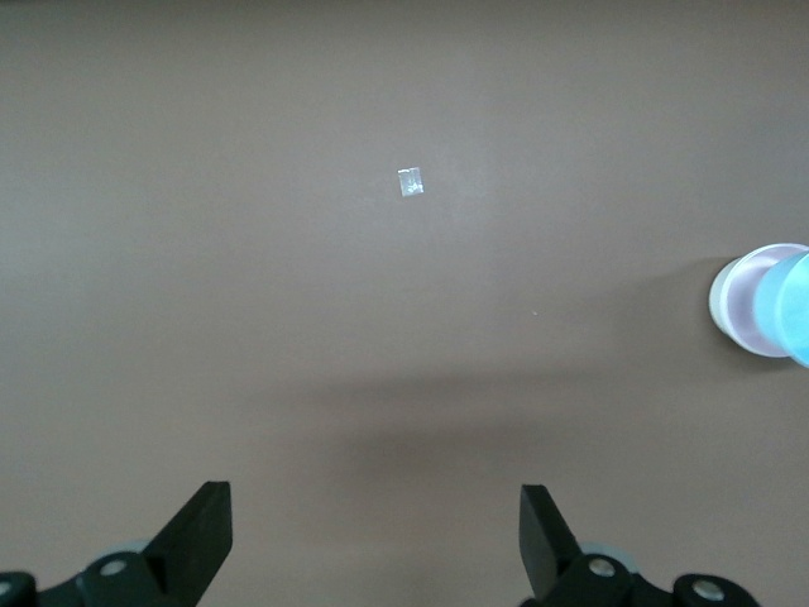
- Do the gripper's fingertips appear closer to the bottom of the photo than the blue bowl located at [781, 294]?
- yes
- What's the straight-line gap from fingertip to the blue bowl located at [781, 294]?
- approximately 43.6cm
